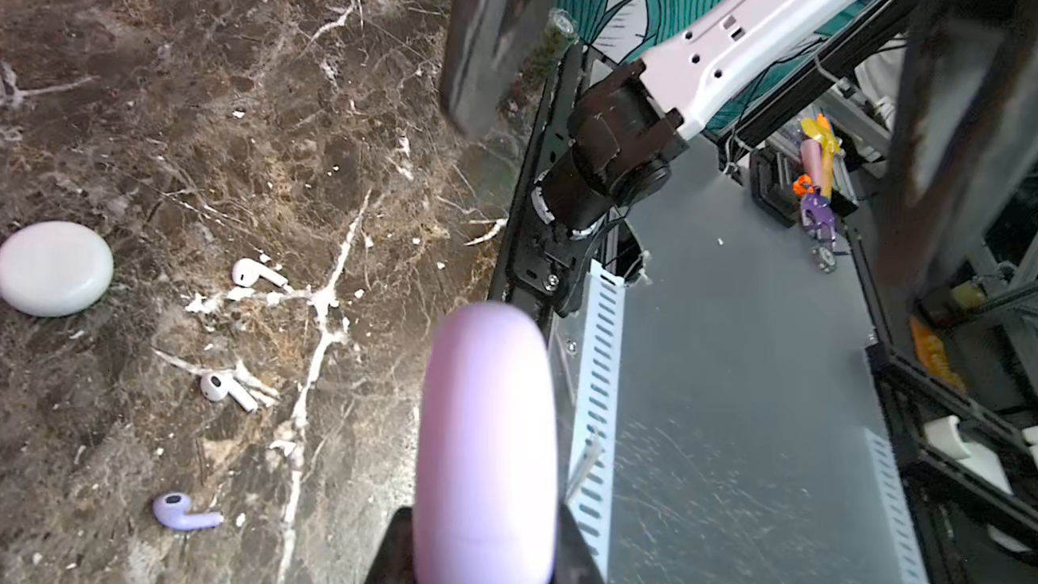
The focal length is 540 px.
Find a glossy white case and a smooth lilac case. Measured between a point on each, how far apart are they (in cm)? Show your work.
Glossy white case: pixel (55, 268), depth ≈ 27.8 cm
Smooth lilac case: pixel (485, 468), depth ≈ 7.4 cm
Offset across the image ≈ 22.1 cm
Depth offset = 27.8 − 7.4 = 20.4 cm
Distance = √(offset across the image² + depth offset²) = √(22.1² + 20.4²) = 30.1 cm
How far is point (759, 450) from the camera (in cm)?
49.7
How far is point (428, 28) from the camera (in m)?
0.577
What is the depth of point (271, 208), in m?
0.379
